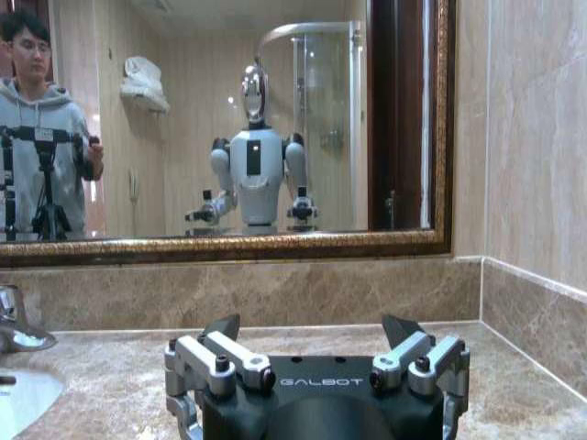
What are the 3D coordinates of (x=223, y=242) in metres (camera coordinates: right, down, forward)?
(-0.177, 0.027, 0.729)

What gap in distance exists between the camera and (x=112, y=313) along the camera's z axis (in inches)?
30.15

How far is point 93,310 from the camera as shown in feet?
2.514

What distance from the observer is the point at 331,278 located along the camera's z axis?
2.463ft

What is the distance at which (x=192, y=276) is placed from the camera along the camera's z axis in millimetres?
756

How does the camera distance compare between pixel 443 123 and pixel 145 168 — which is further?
pixel 145 168

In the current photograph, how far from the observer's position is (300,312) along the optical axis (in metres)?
0.757

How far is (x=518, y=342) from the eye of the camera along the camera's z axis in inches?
24.53

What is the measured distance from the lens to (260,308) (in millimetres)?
758

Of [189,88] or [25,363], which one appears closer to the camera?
[25,363]

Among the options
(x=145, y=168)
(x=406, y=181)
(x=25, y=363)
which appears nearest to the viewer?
(x=25, y=363)

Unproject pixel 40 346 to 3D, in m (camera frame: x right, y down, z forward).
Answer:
(-0.592, 0.206, 0.690)

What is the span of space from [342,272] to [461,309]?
0.312 meters

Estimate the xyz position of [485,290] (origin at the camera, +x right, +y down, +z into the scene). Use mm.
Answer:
(466, 115, 731)

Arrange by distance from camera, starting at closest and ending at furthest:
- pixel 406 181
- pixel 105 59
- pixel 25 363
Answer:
pixel 25 363 → pixel 406 181 → pixel 105 59

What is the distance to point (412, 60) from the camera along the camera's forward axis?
4.913 ft

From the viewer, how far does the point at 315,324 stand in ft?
2.490

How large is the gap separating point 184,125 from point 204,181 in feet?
1.759

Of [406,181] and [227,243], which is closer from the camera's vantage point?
[227,243]

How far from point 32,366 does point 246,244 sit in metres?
0.489

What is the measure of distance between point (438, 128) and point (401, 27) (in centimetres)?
111.7

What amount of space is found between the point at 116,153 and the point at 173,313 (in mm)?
2071

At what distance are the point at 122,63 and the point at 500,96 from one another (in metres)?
2.728
